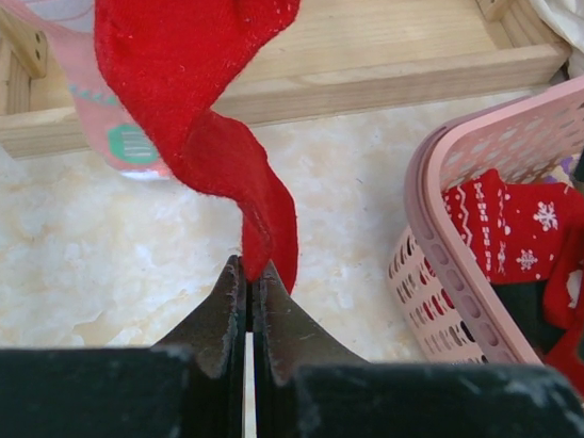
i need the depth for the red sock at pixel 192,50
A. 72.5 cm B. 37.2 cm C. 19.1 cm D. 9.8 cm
D
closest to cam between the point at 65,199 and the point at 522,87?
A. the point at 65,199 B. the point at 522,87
A
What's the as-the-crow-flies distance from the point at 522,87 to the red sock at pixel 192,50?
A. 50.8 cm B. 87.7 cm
A
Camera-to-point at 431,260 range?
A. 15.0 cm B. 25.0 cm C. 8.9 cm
B
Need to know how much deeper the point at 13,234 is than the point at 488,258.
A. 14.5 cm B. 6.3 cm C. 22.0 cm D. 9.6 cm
D
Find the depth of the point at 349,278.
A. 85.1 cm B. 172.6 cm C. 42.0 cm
C
